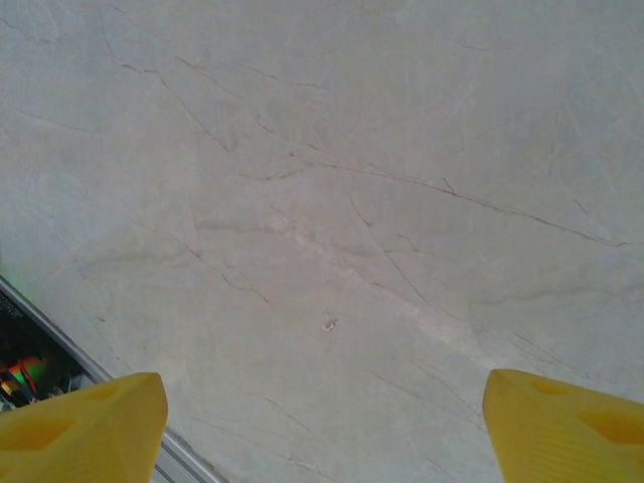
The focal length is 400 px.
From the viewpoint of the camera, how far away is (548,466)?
0.069m

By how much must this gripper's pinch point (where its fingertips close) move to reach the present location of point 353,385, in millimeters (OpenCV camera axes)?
(18, 41, 116)

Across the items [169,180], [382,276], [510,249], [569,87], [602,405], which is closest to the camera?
[602,405]

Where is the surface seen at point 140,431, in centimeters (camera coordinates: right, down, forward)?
(-3.7, 3.9, 8.2)

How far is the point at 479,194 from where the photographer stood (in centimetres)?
15.6

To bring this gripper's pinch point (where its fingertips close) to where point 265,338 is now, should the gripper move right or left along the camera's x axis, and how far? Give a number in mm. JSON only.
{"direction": "left", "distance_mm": 32}

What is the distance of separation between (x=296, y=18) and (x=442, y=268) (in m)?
0.125

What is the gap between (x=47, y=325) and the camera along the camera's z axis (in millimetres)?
336

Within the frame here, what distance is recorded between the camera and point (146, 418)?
0.084 meters

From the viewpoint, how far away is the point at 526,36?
136 millimetres

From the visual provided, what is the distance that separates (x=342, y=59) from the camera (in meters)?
0.166

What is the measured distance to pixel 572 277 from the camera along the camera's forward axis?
14.9 cm

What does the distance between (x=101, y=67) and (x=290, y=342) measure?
19.4 cm

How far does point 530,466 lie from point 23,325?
0.402 metres

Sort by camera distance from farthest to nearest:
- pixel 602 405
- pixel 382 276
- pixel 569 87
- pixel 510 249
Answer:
1. pixel 382 276
2. pixel 510 249
3. pixel 569 87
4. pixel 602 405

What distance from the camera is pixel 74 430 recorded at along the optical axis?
0.213 ft

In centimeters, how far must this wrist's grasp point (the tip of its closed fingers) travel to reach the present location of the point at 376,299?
10.0

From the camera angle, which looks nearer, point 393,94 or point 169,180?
point 393,94

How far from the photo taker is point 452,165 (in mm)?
158

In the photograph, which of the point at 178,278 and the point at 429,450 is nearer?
the point at 429,450

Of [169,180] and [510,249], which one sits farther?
[169,180]

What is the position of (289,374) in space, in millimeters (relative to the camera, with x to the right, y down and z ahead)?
(-16, 76, 227)

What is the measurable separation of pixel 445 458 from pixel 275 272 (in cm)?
12.7

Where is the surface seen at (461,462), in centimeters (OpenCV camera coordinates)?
(7.1, 10.7, 19.2)

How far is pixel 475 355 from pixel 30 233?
0.332 m

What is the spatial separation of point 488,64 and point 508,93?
13 mm

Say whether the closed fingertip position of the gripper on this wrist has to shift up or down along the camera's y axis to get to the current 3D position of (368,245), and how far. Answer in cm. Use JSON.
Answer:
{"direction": "up", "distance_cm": 3.4}
